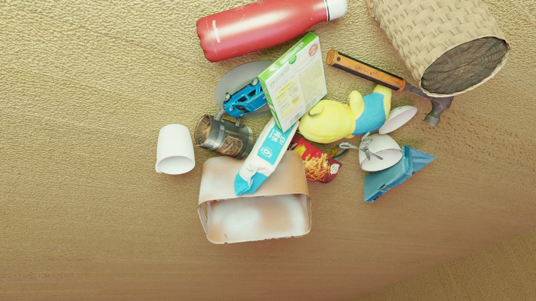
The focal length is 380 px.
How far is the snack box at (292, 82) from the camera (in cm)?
74.4
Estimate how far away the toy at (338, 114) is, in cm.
87.3
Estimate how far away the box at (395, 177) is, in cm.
114.4
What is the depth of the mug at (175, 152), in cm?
86.4
